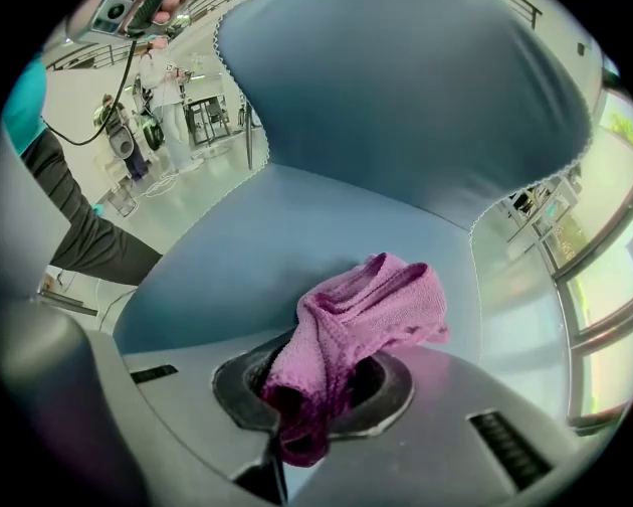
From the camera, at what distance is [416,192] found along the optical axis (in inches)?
7.18

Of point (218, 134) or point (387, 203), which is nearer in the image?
point (387, 203)

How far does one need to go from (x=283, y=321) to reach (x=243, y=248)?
0.291 feet

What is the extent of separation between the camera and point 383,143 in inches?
6.17

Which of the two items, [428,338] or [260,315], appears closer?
[428,338]

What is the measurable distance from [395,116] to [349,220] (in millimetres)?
141

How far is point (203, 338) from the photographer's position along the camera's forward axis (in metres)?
0.104

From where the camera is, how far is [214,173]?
44.76 inches

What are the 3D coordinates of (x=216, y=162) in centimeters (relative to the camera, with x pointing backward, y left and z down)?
(-129.1, 106.8, -96.5)

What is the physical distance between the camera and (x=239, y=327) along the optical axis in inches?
4.42

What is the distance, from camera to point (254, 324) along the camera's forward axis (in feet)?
0.377

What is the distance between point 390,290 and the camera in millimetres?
69

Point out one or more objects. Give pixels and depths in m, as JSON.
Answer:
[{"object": "blue chair seat", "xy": [245, 266], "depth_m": 0.144}, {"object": "cloth", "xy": [361, 322], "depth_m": 0.067}]

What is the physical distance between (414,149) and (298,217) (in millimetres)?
169

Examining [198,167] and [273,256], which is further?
[198,167]

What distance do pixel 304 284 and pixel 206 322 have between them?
97 mm

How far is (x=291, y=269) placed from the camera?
14.4 cm

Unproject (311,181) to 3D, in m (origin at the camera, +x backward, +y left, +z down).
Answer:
(-0.222, 0.007, -0.112)
